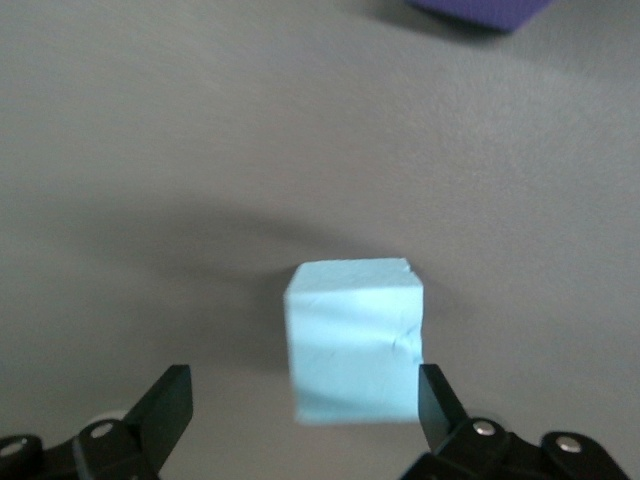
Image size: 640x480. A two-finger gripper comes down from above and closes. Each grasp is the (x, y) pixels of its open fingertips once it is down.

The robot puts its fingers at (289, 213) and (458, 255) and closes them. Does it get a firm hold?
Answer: No

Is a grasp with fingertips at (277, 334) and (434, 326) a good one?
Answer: Yes

